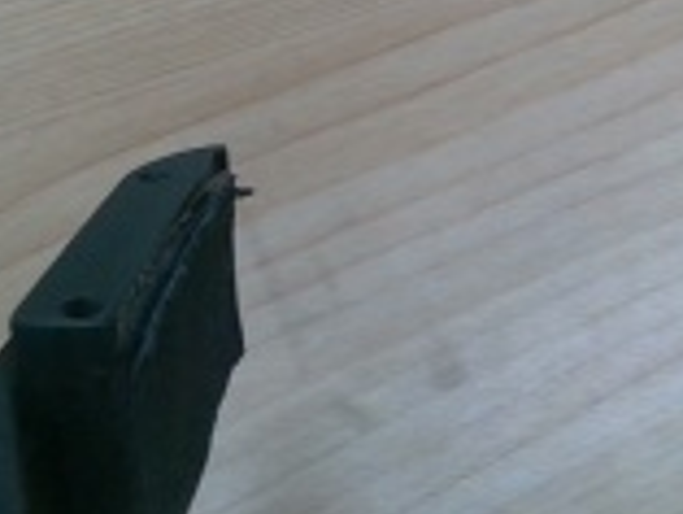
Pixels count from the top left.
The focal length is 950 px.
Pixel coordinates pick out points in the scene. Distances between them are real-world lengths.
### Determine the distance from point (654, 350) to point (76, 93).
approx. 11.2 centimeters

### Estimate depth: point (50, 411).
approx. 7.3 centimeters

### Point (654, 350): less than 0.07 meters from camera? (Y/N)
N

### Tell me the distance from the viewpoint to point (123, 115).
approx. 17.4 centimeters

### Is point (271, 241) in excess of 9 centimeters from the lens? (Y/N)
Y

